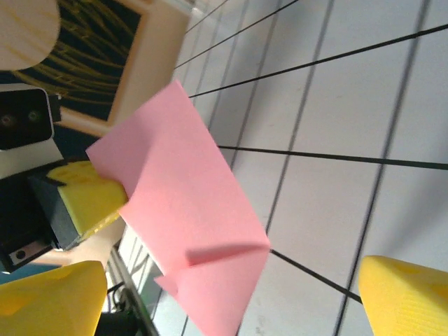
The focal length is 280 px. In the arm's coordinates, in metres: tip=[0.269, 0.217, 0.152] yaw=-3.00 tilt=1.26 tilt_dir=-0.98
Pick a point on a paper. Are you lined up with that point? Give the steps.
Paper: pixel (189, 209)
Spot straight below the gripper: (420, 301)
Error right in the image ≈ -0.058 m
Error up in the image ≈ 0.049 m
Image right, in the arm's axes = (cos(yaw), sin(yaw)) = (cos(-3.00), sin(-3.00)) = (-0.990, -0.141)
Image up, in the arm's axes = (-sin(yaw), cos(yaw)) = (0.141, -0.990)
Move = error right × image right + error up × image up = -0.058 × (-0.990, -0.141) + 0.049 × (0.141, -0.990) = (0.064, -0.040) m
Target = tip + move = (0.269, 0.217) + (0.064, -0.040) = (0.333, 0.177) m
Length of the move = √(0.064² + (-0.040)²) = 0.075 m
Lined up (within 0.02 m)? 0.075 ≥ 0.02, so no
